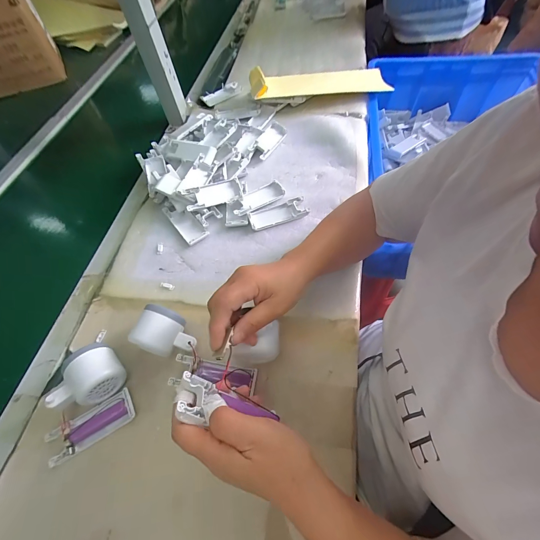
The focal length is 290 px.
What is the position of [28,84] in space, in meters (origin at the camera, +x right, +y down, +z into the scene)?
(-0.698, -0.537, 0.827)

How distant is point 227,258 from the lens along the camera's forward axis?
466mm

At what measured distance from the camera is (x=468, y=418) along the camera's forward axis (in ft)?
0.651

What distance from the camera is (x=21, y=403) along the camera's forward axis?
0.373 meters

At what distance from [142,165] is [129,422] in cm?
45.7

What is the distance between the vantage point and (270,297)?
0.948 feet

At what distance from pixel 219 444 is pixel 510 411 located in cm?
19.4

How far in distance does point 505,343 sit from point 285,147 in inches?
20.59

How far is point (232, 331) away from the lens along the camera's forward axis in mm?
274

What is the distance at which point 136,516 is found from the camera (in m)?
0.309

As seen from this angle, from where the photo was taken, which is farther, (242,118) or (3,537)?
(242,118)

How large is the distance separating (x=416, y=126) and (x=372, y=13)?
596mm

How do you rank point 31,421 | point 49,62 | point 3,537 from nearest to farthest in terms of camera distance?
point 3,537
point 31,421
point 49,62

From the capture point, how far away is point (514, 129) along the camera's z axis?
0.198 metres

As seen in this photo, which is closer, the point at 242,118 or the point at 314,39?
the point at 242,118

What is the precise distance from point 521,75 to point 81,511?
1202 millimetres

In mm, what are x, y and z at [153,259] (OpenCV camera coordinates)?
(-194, -18, 475)

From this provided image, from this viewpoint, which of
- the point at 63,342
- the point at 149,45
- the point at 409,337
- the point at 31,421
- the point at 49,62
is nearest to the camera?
the point at 409,337

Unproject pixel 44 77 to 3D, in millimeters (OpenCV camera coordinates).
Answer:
(-647, -554, 821)

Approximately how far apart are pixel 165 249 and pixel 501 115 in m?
0.450

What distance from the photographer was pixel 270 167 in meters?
0.568

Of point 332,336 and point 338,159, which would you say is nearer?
point 332,336

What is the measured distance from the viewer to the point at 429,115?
0.792 metres
